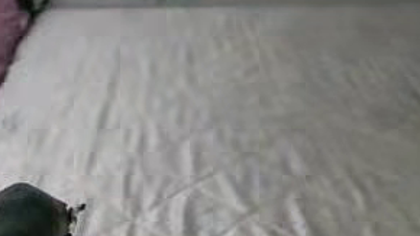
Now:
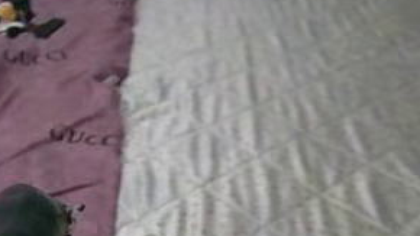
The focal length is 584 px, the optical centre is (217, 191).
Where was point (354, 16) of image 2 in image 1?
[235, 39]
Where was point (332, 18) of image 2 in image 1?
[213, 42]
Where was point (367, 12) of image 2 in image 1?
[250, 33]
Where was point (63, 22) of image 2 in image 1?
out of view
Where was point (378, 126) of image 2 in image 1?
[218, 147]
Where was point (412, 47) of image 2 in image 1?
[283, 65]
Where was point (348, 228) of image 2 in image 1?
out of view
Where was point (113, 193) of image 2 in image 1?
out of view
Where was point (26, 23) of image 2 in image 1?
out of view
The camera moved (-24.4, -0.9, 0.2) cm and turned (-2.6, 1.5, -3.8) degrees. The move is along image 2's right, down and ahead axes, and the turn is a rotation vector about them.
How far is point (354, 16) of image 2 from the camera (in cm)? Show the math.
Same point in image 1: (235, 39)
Lens distortion: small
Corrected for the turn = (235, 39) rotated by (2.6, -1.5, 3.8) degrees = (231, 12)
Shift in x = 231 - 354 = -123 px
Pixels from centre = 231 - 217 = 14 px
Depth = (focal length · move right - pixels from centre · move ahead) / shift = (584 · (-24.4) - 14 · 0.2) / (-123) = (-14249.6 - 2.8) / (-123) = -14252.4 / (-123) = 115.9 cm
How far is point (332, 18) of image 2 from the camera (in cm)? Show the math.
Same point in image 1: (213, 42)
Lens distortion: small
Corrected for the turn = (213, 42) rotated by (2.6, -1.5, 3.8) degrees = (208, 13)
Shift in x = 208 - 332 = -124 px
Pixels from centre = 208 - 217 = -9 px
Depth = (focal length · move right - pixels from centre · move ahead) / shift = (584 · (-24.4) - (-9) · 0.2) / (-124) = (-14249.6 - (-1.8)) / (-124) = -14247.8 / (-124) = 114.9 cm
